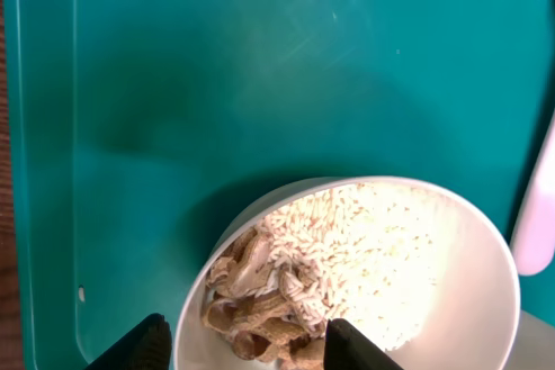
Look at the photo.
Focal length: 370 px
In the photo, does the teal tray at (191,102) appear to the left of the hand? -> Yes
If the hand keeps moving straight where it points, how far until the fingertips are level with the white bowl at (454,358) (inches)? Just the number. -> 1.2
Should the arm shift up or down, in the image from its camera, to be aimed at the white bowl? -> down
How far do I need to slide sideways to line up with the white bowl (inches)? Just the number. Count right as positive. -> 3.2
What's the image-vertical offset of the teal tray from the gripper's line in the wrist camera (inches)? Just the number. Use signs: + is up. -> 1.8
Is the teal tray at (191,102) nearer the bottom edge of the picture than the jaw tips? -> No
